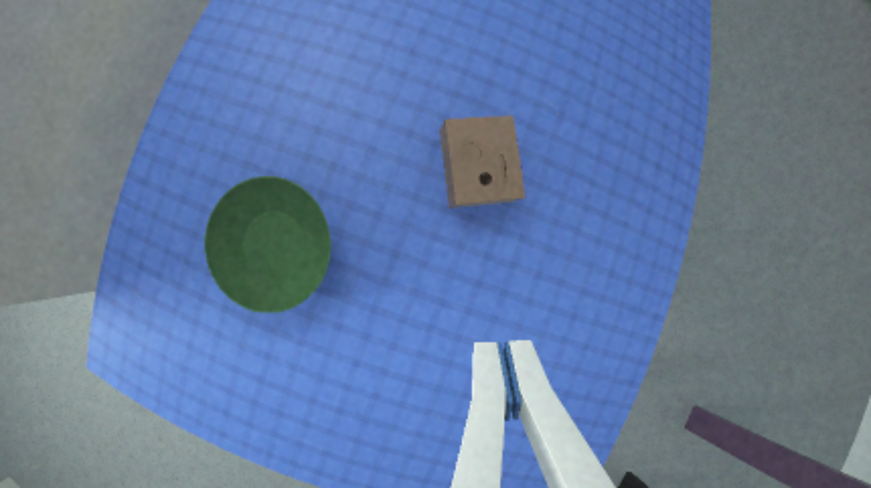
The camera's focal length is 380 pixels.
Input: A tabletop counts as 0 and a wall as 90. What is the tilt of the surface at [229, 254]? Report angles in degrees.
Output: About 42 degrees.
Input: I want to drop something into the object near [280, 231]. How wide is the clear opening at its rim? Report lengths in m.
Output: About 0.107 metres.
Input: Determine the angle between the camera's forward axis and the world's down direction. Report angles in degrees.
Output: About 7 degrees.
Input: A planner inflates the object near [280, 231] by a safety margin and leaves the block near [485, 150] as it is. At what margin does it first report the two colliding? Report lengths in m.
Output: About 0.101 metres.
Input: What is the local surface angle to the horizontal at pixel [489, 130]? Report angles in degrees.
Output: About 0 degrees.
